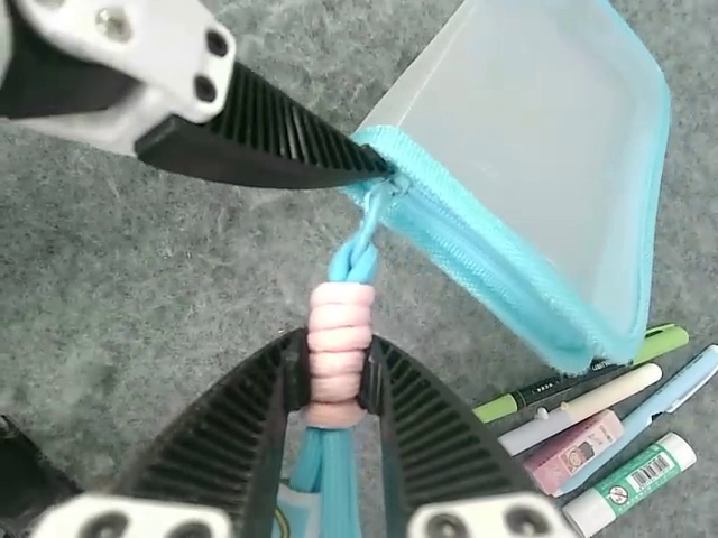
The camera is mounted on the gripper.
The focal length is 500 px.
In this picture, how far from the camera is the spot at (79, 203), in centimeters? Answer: 25.3 centimeters or so.
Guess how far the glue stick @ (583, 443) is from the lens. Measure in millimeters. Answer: The depth is 289 millimeters.
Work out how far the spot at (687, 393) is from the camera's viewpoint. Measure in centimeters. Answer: Depth: 30.6 centimeters.
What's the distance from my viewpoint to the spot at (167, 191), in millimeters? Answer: 259 millimeters, roughly.
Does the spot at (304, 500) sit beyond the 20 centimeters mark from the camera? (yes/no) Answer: no
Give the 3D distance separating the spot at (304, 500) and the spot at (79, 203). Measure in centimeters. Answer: 20.4 centimeters
